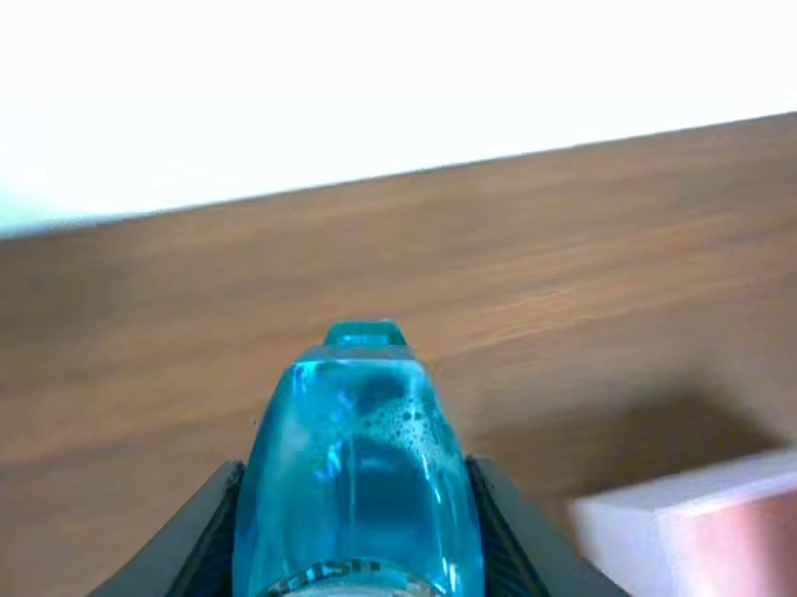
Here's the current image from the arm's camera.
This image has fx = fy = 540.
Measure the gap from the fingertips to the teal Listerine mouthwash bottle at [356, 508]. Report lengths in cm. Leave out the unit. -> 2.4
